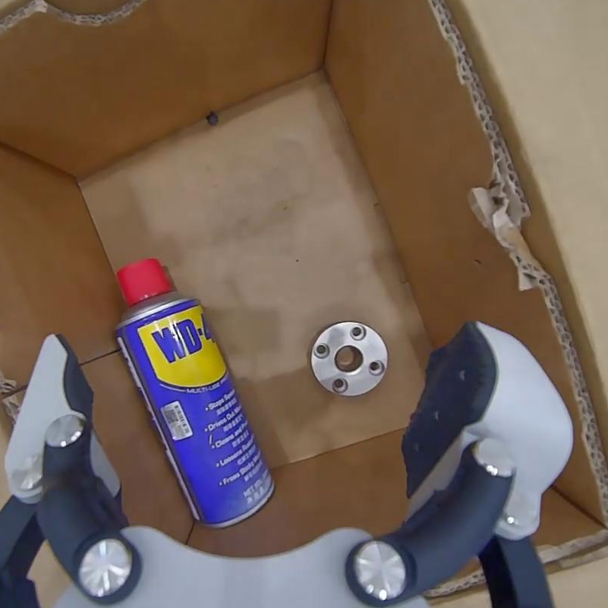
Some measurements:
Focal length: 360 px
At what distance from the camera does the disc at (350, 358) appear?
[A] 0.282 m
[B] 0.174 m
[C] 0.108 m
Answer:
[A]
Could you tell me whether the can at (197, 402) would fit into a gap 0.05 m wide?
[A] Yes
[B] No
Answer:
[B]
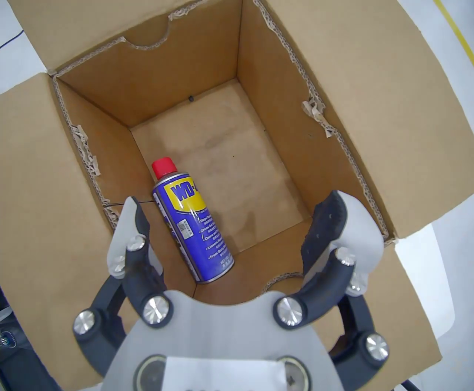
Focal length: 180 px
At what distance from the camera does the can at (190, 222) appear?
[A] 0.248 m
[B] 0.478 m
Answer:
[A]
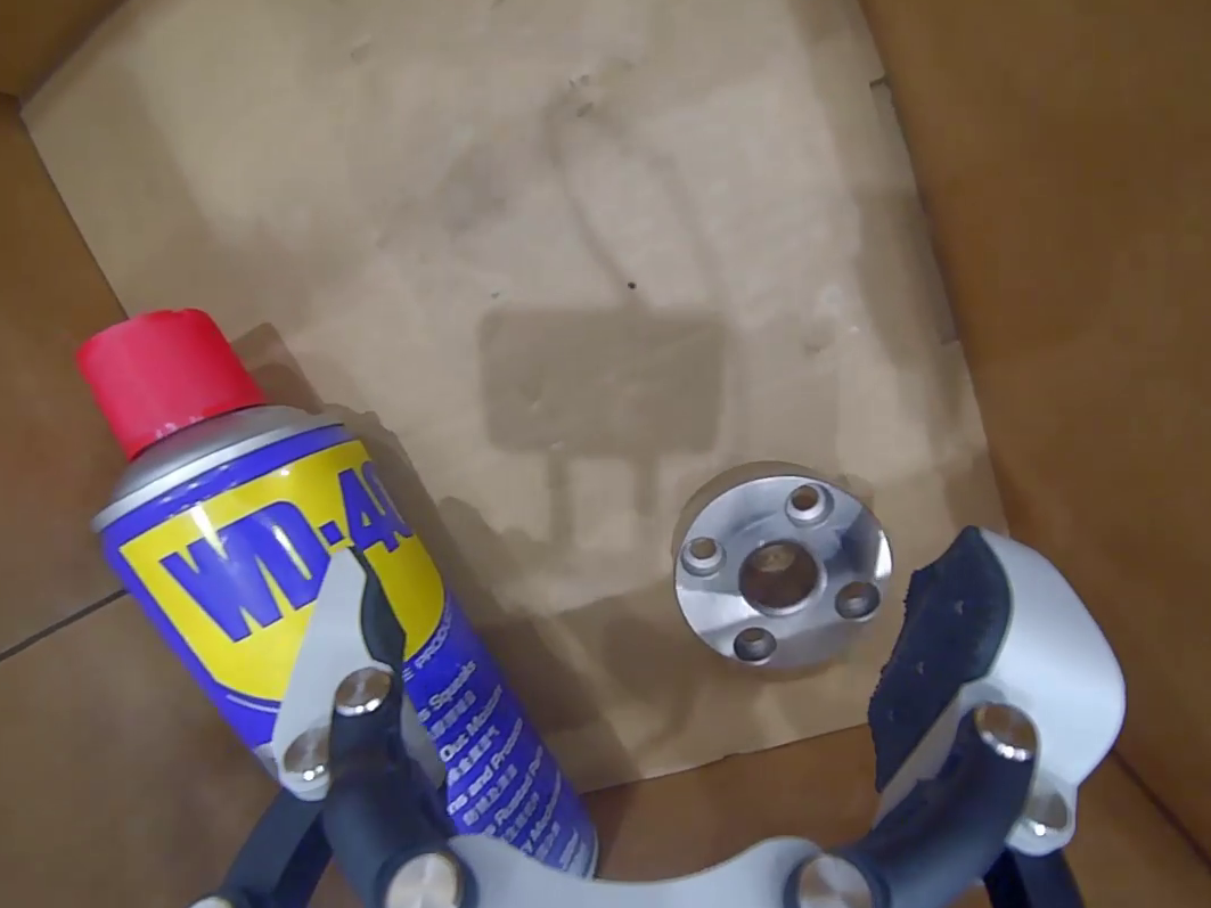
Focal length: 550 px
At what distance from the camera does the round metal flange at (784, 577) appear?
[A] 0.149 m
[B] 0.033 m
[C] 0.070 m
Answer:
[A]
